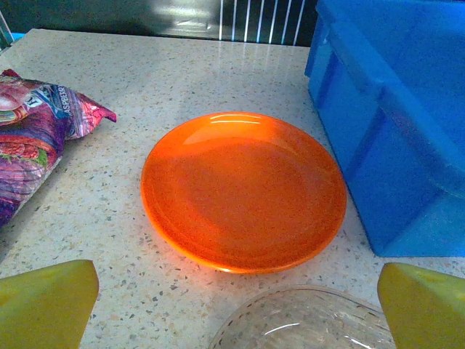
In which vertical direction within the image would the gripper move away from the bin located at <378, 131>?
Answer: down
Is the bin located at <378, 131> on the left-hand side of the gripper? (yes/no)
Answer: no
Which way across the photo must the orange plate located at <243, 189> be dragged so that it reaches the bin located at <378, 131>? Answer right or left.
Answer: right
